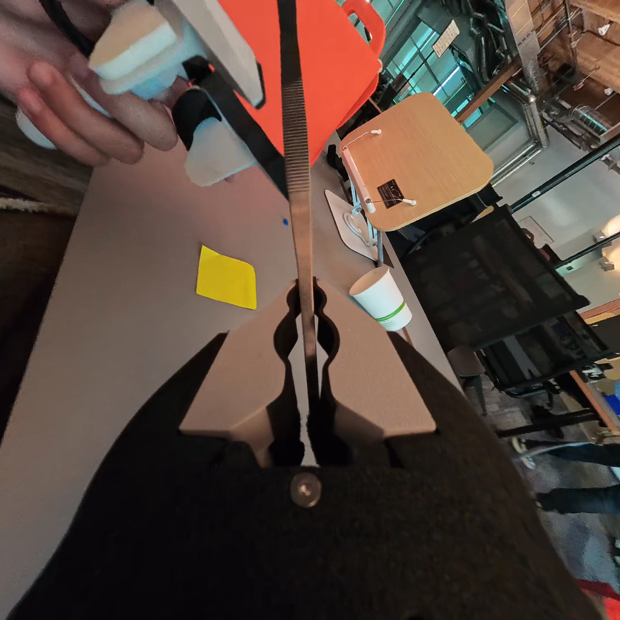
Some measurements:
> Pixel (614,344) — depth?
~78.4 inches.
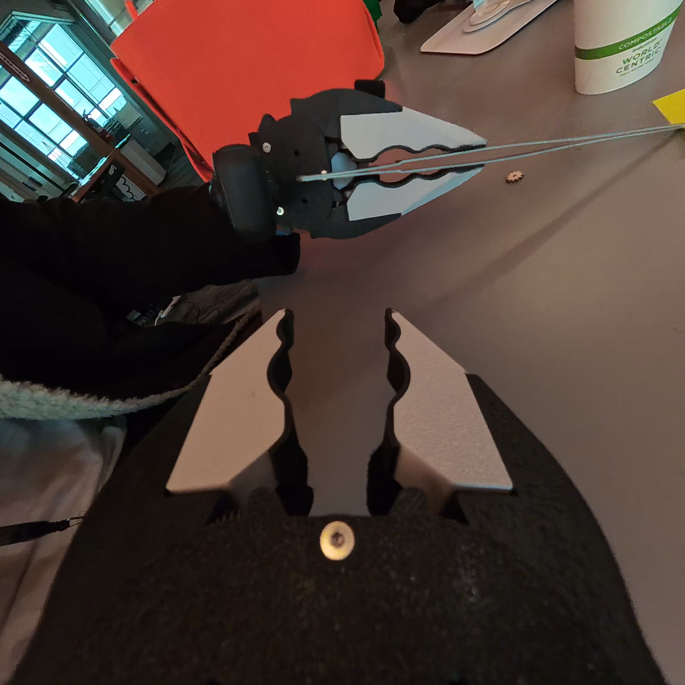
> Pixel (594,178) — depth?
~9.3 inches.
